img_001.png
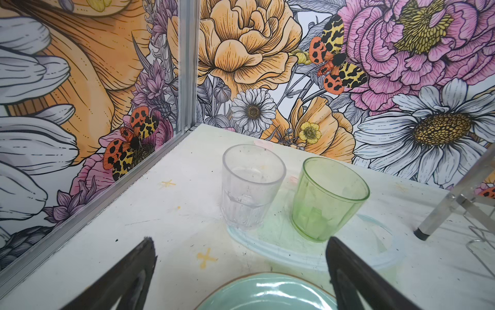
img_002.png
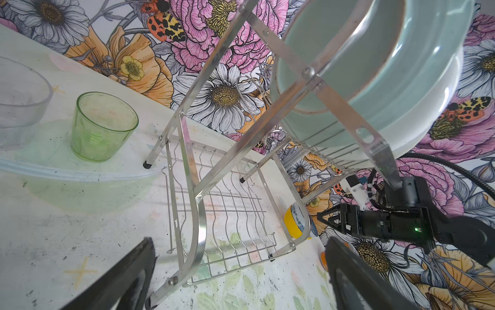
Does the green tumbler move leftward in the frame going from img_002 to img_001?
no
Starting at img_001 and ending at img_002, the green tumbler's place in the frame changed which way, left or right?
left
